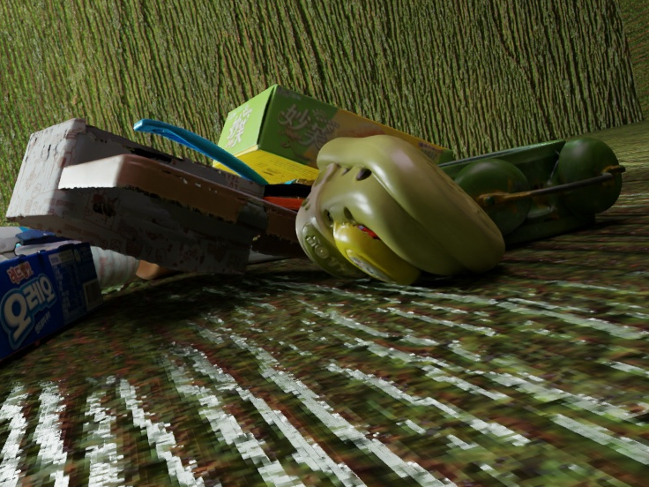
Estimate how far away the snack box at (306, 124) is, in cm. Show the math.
Edges: (254, 96), (437, 163)
Real size across the line of sight ~ 20.7 cm
Apparent size = sqrt((437 - 254)**2 + (163 - 96)**2) = 195 px
Focal length ~ 810 px
Depth = focal length * real size / apparent size = 810 * 20.7 / 195 = 86.0 cm
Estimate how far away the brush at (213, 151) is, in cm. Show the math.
Edges: (134, 123), (302, 198)
Real size across the line of sight ~ 17.9 cm
Apparent size = sqrt((302 - 134)**2 + (198 - 123)**2) = 184 px
Depth = focal length * real size / apparent size = 810 * 17.9 / 184 = 78.8 cm
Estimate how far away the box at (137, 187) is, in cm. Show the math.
Edges: (18, 171), (304, 257)
Real size across the line of sight ~ 22.3 cm
Apparent size = sqrt((304 - 18)**2 + (257 - 171)**2) = 299 px
Depth = focal length * real size / apparent size = 810 * 22.3 / 299 = 60.4 cm
